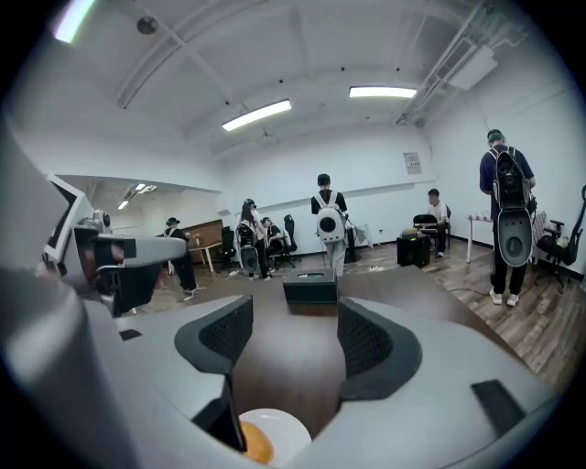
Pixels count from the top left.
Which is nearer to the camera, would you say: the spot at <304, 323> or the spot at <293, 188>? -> The spot at <304, 323> is closest.
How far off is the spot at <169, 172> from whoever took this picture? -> About 2.25 metres.
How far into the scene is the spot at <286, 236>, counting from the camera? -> Estimated at 3.12 metres.
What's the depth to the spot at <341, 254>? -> Around 1.92 metres.
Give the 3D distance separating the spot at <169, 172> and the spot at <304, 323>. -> Just about 3.57 metres.
